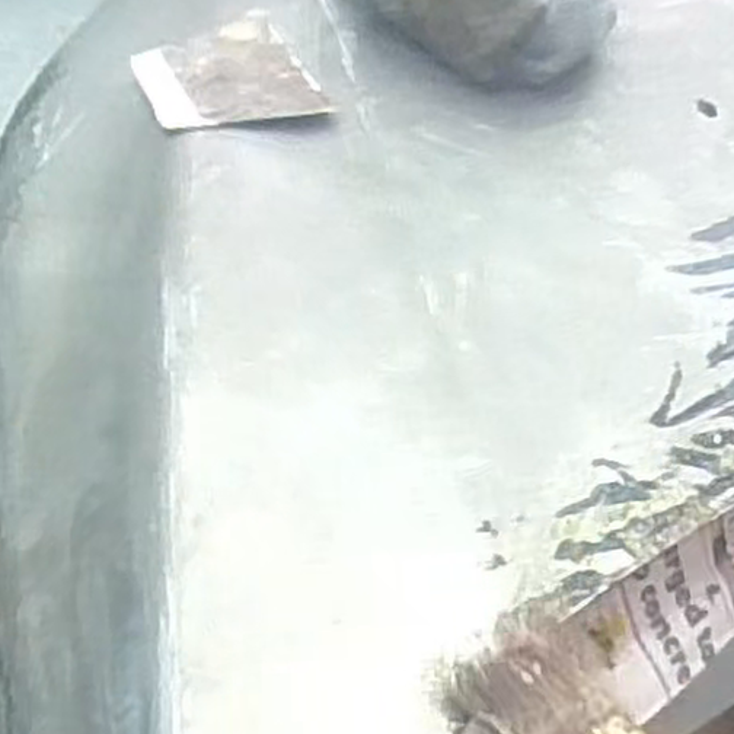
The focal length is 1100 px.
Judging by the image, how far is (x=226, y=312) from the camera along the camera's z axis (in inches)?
23.03

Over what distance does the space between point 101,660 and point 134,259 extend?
24.2 cm

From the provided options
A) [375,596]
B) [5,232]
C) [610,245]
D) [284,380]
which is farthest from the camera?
[5,232]

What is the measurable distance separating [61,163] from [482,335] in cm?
30.6

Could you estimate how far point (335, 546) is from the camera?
50.4 centimetres

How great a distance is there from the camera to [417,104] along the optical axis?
0.709 m

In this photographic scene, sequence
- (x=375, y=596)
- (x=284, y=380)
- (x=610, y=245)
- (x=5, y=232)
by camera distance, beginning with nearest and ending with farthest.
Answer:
(x=375, y=596)
(x=284, y=380)
(x=610, y=245)
(x=5, y=232)

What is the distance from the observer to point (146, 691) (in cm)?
45.5

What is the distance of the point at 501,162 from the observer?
0.669 metres

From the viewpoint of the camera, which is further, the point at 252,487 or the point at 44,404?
the point at 44,404

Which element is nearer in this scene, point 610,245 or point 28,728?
point 28,728

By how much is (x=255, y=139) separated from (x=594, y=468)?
0.301 metres

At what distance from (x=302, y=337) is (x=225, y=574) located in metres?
0.148

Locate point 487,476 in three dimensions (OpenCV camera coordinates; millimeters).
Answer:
(59, 54, 539)

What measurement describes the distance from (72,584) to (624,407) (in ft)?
0.943

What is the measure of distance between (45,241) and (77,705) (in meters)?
0.305

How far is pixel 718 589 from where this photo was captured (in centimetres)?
56.7

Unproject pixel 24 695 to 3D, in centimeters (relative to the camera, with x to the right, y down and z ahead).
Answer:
(-15.8, 15.2, 50.4)

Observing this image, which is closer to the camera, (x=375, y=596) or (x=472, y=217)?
(x=375, y=596)

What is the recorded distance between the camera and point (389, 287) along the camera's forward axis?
0.608m

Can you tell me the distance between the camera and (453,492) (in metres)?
0.532

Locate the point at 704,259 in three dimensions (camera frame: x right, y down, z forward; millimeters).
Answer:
(191, -60, 620)

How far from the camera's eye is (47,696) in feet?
1.616
